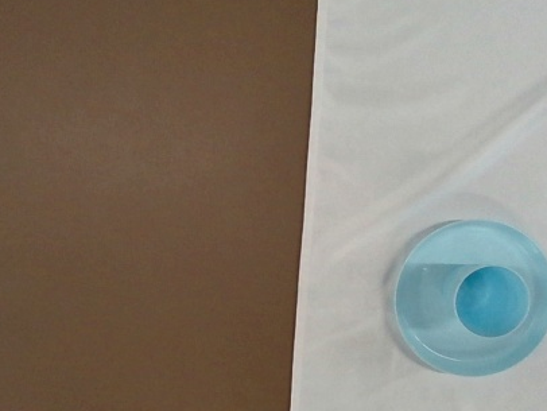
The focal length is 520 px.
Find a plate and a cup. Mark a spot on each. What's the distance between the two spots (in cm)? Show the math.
Plate: at (425, 317), depth ~ 61.3 cm
Cup: at (491, 301), depth ~ 57.7 cm
Difference in the image plane ~ 6.7 cm
Depth difference = 61.3 - 57.7 = 3.6 cm
Total distance = sqrt(difference in the image plane**2 + depth difference**2) = sqrt(6.7**2 + 3.6**2) = 7.6 cm
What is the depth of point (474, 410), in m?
0.63
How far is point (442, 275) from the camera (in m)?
0.61
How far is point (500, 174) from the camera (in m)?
0.60
